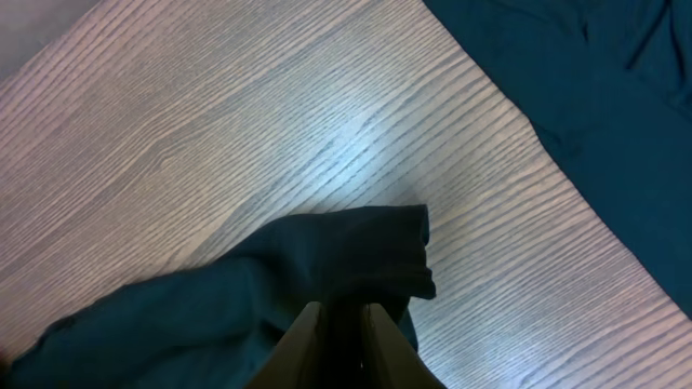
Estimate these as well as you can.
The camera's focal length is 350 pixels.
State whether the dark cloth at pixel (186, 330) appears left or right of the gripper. left
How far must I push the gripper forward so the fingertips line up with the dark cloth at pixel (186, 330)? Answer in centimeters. 18.3
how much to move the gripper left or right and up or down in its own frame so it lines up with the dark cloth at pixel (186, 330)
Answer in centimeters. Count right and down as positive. (-15.5, 19.3)
